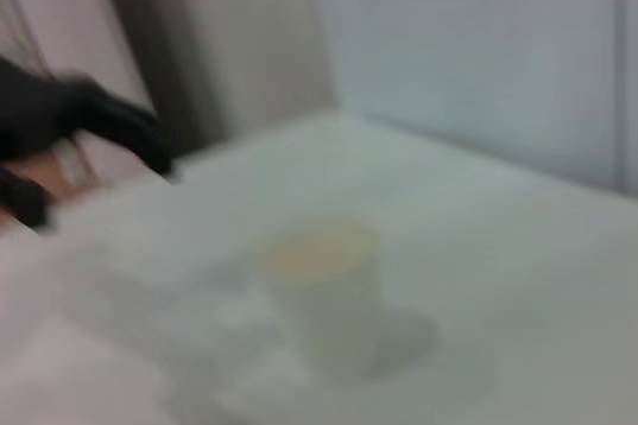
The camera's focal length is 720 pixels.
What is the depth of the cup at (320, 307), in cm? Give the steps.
Actual size: about 9.4 cm
Edges: (317, 224), (324, 382)
Size in the image = sqrt((324 - 317)^2 + (382 - 224)^2) = 158 px
Distance = focal length * actual size / size in the image = 720 * 9.4 / 158 = 42.8 cm
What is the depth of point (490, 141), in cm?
68.8
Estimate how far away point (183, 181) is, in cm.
73.3
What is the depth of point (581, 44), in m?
0.546
